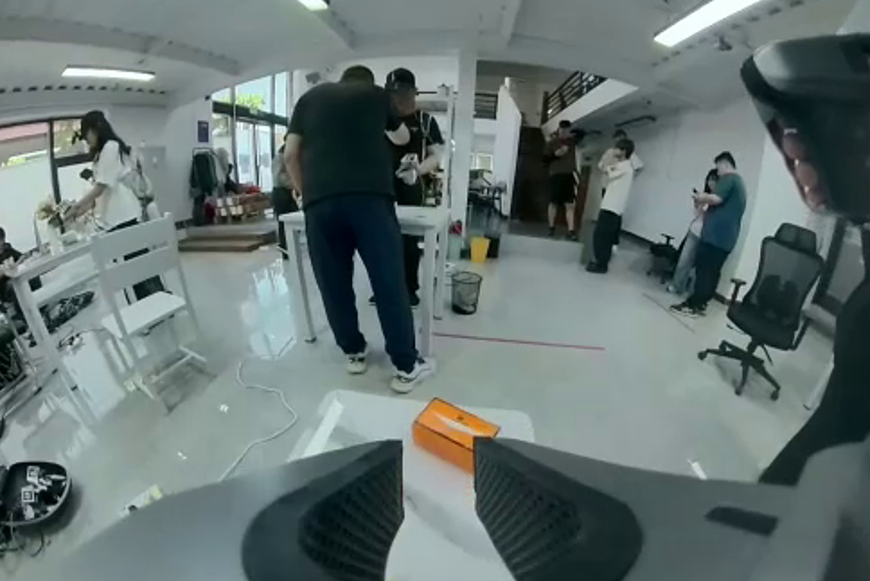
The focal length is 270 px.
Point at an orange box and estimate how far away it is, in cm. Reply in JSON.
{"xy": [446, 430], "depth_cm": 48.3}
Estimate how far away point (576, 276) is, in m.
3.097
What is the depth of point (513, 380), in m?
1.389
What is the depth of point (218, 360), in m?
1.313
